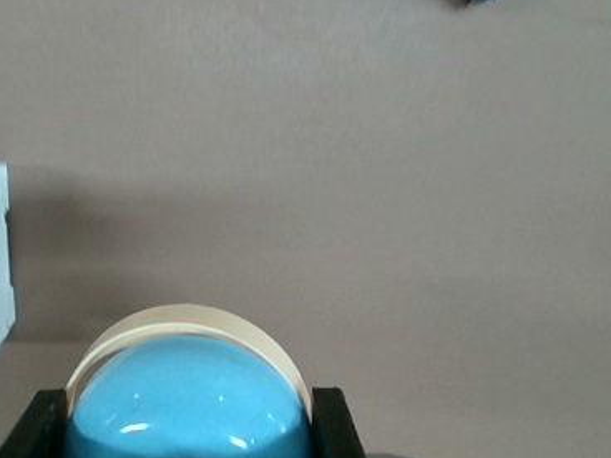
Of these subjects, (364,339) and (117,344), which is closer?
(117,344)

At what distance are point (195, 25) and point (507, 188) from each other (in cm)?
16.3

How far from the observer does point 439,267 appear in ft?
1.031

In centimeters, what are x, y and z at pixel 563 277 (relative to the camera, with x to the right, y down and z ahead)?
(12.3, 2.3, 32.7)

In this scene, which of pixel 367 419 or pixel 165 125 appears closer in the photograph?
pixel 165 125

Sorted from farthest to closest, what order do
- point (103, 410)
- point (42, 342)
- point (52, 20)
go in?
point (42, 342), point (52, 20), point (103, 410)

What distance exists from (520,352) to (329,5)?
0.622 feet

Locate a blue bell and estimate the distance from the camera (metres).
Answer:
(188, 447), 0.126 metres

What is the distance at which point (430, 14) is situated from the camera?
0.293 m

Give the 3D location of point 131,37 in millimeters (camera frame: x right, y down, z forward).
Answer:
(-76, -85, 272)

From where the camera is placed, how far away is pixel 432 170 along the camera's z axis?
306 millimetres

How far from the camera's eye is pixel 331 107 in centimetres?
29.3

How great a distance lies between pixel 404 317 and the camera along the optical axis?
1.036 feet

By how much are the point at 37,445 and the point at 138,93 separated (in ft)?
0.598

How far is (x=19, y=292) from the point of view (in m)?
0.283

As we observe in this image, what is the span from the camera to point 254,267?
0.299 metres

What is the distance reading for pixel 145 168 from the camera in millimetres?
283

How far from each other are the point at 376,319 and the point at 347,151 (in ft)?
0.265
